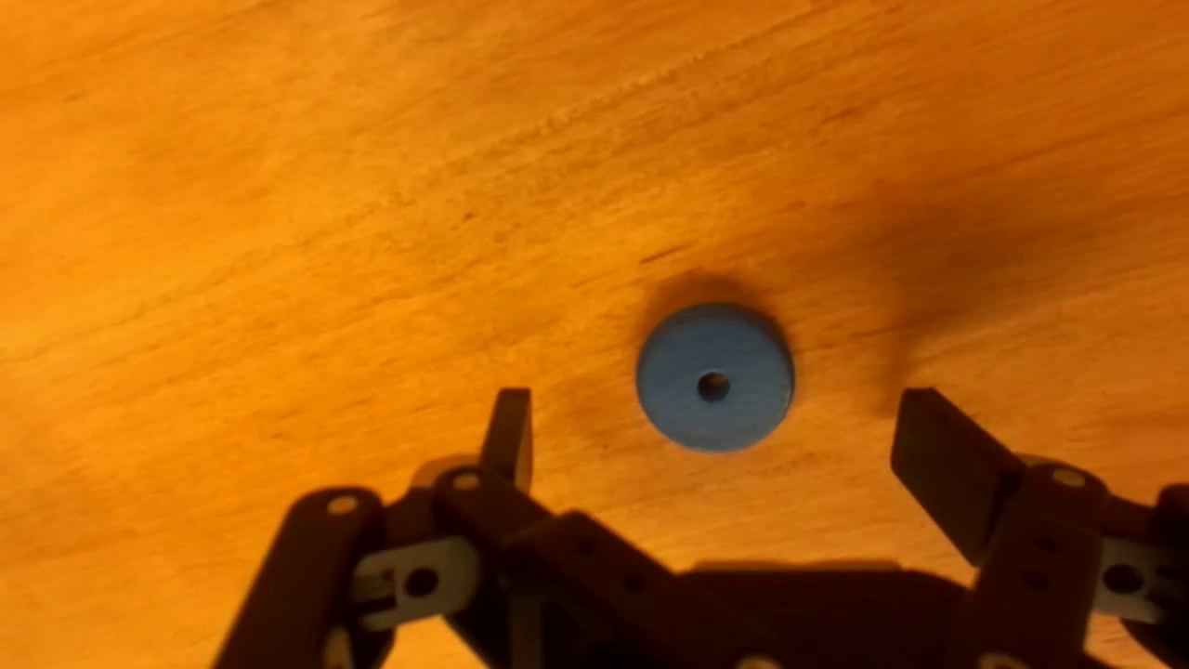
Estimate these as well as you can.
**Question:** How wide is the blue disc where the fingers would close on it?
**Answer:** about 3.7 cm

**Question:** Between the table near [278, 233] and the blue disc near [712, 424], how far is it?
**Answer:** about 12.1 cm

